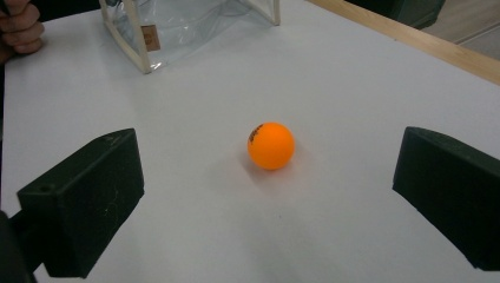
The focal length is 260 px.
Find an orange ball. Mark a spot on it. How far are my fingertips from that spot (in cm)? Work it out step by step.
Where the fingertips would meet: pixel (269, 156), depth ~ 11.2 cm
Orange ball: pixel (270, 145), depth ~ 20.5 cm
Forward = object depth - fingertip depth = 20.5 - 11.2 = 9.3 cm
Right of the fingertips ~ 0.8 cm
Down from the fingertips ~ -0.3 cm
Distance = sqrt(forward**2 + right**2 + down**2) = sqrt(9.3**2 + 0.8**2 + (-0.3)**2) = 9.3 cm
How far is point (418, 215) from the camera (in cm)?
19.4
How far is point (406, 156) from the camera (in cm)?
8.3
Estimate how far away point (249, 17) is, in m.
0.444
